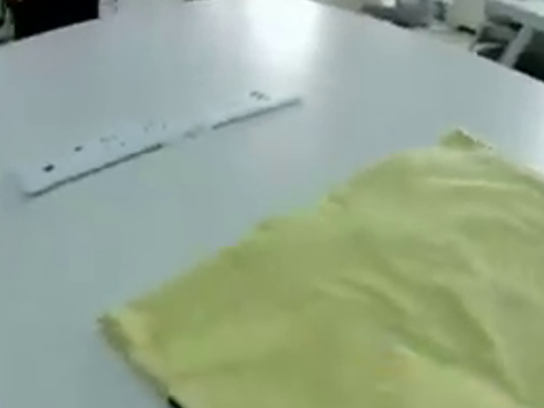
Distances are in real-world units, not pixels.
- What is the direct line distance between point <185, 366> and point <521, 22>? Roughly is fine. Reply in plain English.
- Best guess: 2.30 m.
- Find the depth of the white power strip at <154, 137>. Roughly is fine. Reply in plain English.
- Estimated at 0.39 m.
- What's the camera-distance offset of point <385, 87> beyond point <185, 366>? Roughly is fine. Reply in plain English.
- Around 0.32 m deeper.
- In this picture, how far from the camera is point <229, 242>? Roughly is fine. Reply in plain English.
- 0.27 m.
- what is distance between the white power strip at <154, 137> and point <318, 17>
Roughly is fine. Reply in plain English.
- They're about 0.58 m apart.
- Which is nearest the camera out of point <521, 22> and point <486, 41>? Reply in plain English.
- The nearer one is point <521, 22>.
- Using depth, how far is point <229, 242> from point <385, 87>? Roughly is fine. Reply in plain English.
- roughly 0.34 m
